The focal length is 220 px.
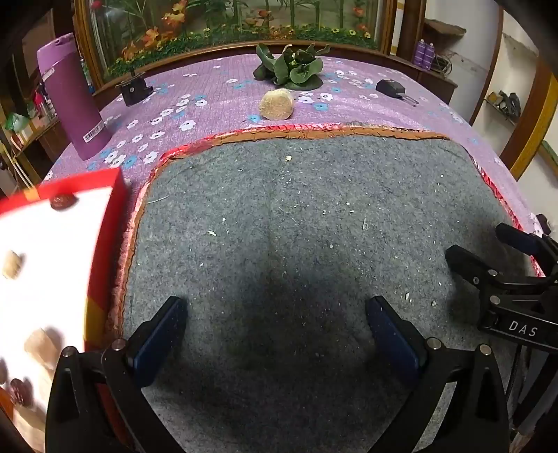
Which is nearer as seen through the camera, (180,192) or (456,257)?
(456,257)

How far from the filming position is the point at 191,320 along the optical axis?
0.106 m

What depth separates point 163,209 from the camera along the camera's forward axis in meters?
0.146

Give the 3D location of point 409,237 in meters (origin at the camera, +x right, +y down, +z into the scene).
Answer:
(0.096, 0.001, 0.136)

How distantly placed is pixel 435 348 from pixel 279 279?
0.088 meters

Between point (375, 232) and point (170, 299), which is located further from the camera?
point (375, 232)

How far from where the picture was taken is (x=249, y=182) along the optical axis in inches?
6.26

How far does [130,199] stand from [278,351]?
0.175 m

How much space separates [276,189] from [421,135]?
8.08 inches

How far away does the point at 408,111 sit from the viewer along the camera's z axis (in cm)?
26.9

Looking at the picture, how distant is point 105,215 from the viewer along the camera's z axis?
119mm

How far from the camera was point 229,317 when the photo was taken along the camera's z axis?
0.108 metres

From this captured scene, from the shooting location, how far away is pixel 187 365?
9.2cm

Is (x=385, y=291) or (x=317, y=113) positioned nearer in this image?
(x=385, y=291)

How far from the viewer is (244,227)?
139 millimetres

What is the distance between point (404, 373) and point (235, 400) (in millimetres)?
79

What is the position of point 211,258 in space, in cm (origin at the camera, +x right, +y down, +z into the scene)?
(-4.0, 1.3, 12.7)
